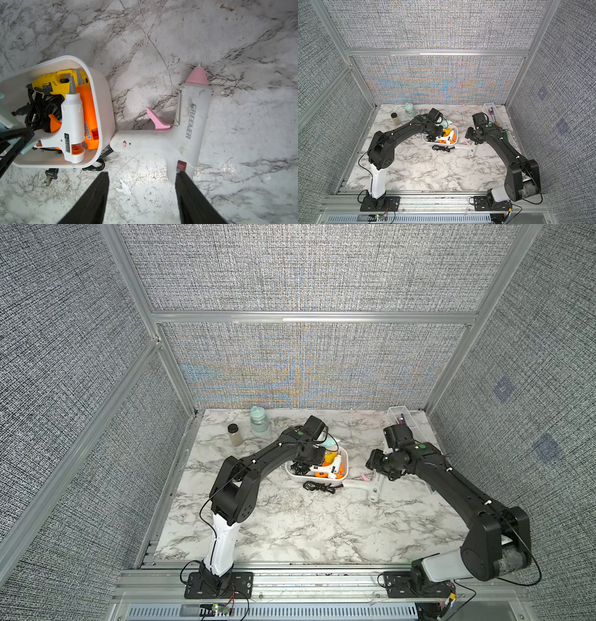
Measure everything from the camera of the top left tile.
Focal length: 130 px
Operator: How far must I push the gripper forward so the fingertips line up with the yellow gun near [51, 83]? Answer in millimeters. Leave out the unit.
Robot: 155
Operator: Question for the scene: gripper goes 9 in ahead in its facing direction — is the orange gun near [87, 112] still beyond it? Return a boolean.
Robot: False
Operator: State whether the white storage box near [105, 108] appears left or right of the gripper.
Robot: left
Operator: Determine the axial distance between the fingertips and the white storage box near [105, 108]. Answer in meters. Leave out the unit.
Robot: 0.118
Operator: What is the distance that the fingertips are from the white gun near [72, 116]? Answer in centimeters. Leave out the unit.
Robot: 14.2
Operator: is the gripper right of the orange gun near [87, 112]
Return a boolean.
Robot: True
